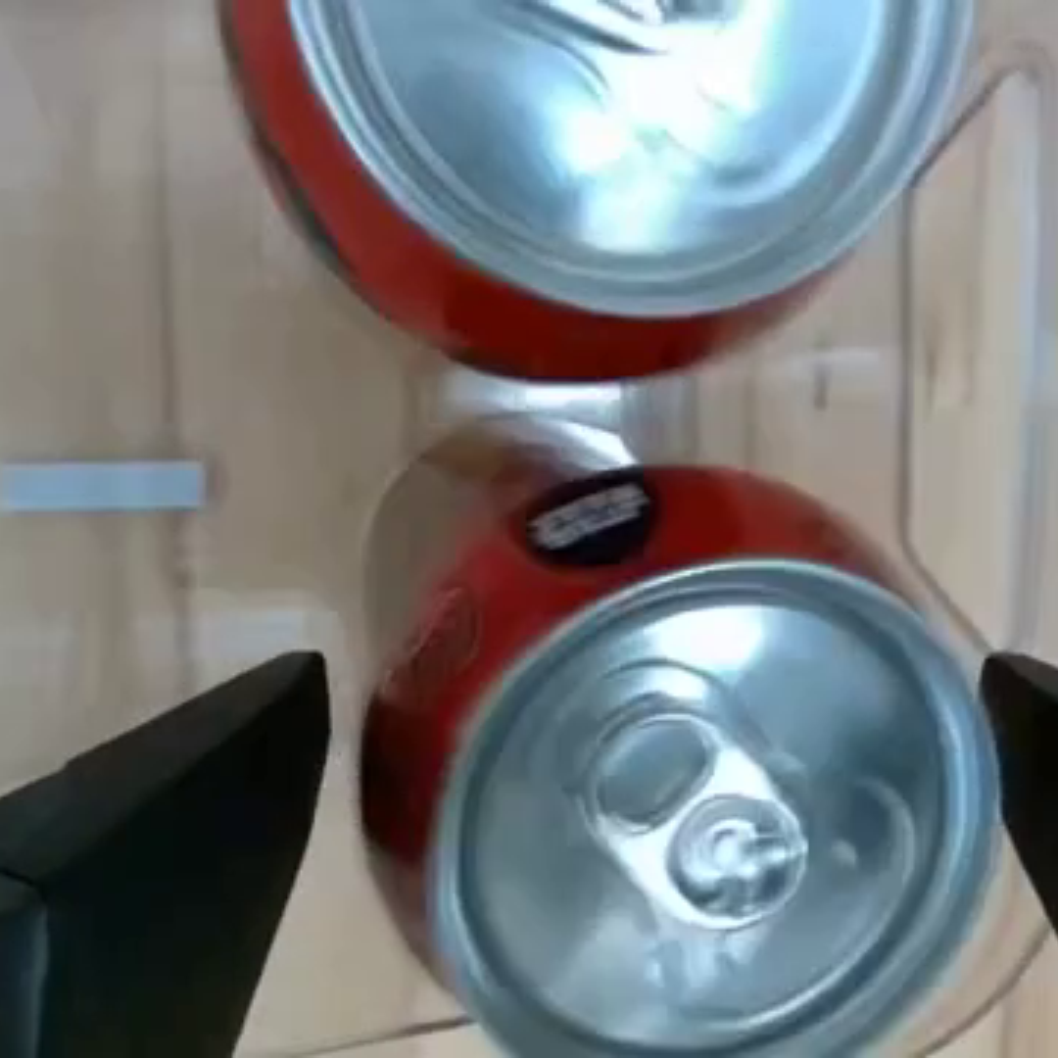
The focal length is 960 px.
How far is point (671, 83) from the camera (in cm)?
7.3
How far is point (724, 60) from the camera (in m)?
0.074
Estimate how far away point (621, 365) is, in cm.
8.4
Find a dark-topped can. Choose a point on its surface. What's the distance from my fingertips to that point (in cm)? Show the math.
Where the fingertips would meet: pixel (657, 697), depth ≈ 10.9 cm
Dark-topped can: pixel (677, 747), depth ≈ 8.4 cm
Forward = object depth − fingertip depth = 8.4 − 10.9 = -2.5 cm
Right of the fingertips ≈ -0.1 cm
Down from the fingertips ≈ 0.0 cm
Total distance = √(forward² + right² + down²) = √((-2.5)² + (-0.1)² + 0.0²) = 2.5 cm
